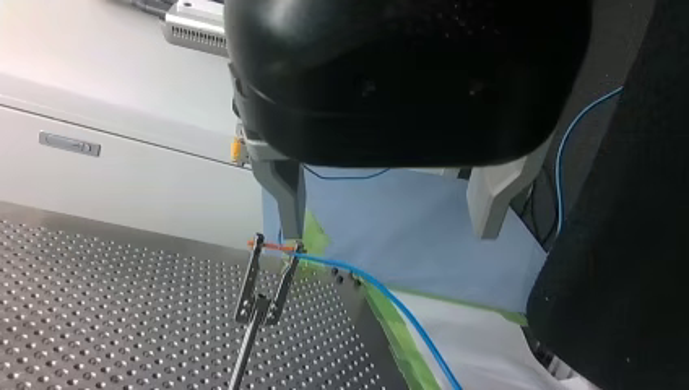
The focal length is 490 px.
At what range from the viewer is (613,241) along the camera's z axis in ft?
2.433

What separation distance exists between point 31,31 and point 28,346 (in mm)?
1061

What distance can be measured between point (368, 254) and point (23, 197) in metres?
0.746

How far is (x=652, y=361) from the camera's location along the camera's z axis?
671mm

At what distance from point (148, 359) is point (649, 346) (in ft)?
2.087

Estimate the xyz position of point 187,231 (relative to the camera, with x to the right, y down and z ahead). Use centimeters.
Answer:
(-38.6, 5.0, 117.5)

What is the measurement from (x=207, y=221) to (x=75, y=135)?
0.331 m

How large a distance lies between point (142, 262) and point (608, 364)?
0.654 metres

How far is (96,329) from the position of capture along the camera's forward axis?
0.455m

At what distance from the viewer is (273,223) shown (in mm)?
965

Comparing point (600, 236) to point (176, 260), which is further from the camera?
point (600, 236)

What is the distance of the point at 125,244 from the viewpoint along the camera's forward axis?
2.091 feet

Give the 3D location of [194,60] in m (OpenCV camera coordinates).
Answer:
(-0.405, -0.389, 1.288)

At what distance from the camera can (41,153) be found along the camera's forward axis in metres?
1.043

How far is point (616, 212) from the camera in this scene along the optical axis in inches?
29.49

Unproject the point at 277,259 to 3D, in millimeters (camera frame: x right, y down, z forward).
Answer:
(-112, 75, 755)

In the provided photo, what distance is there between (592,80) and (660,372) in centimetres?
72.7

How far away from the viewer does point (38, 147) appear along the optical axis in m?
1.038

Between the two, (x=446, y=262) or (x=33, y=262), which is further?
(x=446, y=262)

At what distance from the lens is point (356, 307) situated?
2.229ft

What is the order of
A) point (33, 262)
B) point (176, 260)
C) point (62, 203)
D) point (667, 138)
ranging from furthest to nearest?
point (62, 203), point (667, 138), point (176, 260), point (33, 262)

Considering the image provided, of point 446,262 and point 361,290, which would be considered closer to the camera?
point 361,290

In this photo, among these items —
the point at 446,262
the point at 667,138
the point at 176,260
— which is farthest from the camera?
the point at 446,262
